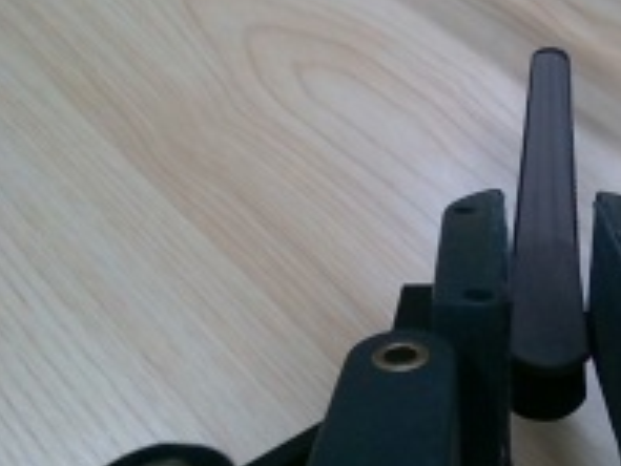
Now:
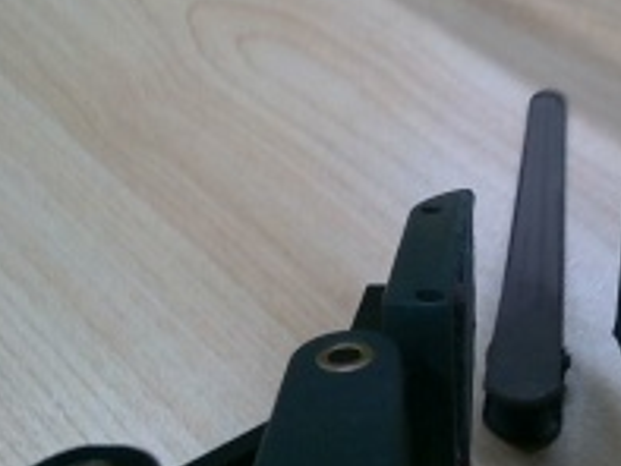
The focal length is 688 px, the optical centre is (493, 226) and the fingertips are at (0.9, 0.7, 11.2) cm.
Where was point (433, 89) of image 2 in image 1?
[493, 131]
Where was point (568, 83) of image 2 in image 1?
out of view
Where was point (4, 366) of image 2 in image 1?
[59, 398]
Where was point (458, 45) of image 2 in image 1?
[517, 86]
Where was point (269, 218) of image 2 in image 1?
[328, 257]
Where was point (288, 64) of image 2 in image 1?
[347, 97]
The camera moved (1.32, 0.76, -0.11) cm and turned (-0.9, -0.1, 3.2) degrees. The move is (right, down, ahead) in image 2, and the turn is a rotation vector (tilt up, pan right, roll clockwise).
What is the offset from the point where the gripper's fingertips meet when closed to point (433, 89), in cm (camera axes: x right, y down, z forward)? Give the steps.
Match in image 1: (493, 131)
Lens distortion: small
Corrected for the turn = (493, 131) rotated by (0.9, 0.1, -3.2) degrees = (489, 120)
Disparity in x = 489 − 433 = 56 px
Pixels from centre = 489 − 493 = -4 px
Depth = (focal length × move right − pixels from centre × move ahead) ÷ disparity = (688 × 1.32 − (-4) × (-0.11)) ÷ 56 = (908.16 − 0.44) ÷ 56 = 907.72 ÷ 56 = 16.2 cm
Right of the camera = (x − centre x) × depth ÷ focal length = (433 − 493) × 16.2 ÷ 688 = -1.4 cm
Down from the camera = (y − centre y) × depth ÷ focal length = (89 − 226) × 16.2 ÷ 688 = -3.2 cm
Offset = (right, down, depth) − fingertips = (-1.4, -3.2, 16.2) − (0.9, 0.7, 11.2) = (-2.3, -3.9, 5.0) cm
Would closing now pinch that exact spot? no
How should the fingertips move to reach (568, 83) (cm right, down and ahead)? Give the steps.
Match in image 1: out of view, so can't triangulate
Depth ≈ 15.8 cm
Right of the camera = (x − centre x) × depth ÷ focal length = (568 − 493) × 15.8 ÷ 688 = 1.7 cm
Down from the camera = (y − centre y) × depth ÷ focal length = (83 − 226) × 15.8 ÷ 688 = -3.3 cm
Offset = (right, down, depth) − fingertips = (1.7, -3.3, 15.8) − (0.9, 0.7, 11.2) = (0.8, -4.0, 4.6) cm
Would closing now pinch that exact spot? no
